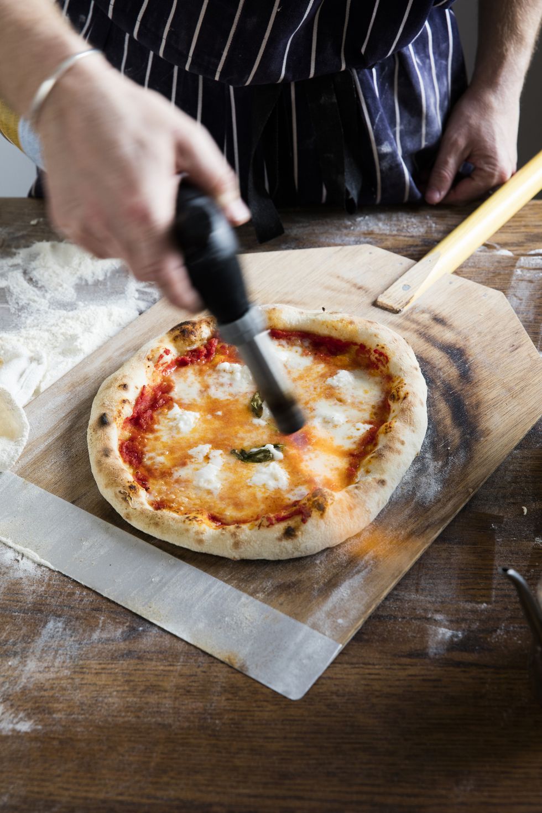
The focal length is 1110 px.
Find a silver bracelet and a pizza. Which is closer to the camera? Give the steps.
Silver bracelet: pixel (51, 84), depth ≈ 72.6 cm
Pizza: pixel (236, 447), depth ≈ 91.9 cm
Compare the depths: 72.6 < 91.9
Answer: silver bracelet
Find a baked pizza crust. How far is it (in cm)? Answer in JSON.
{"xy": [322, 503], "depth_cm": 84.5}
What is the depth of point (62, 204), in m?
0.716
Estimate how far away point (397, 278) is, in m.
1.100
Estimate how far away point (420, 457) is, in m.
0.912
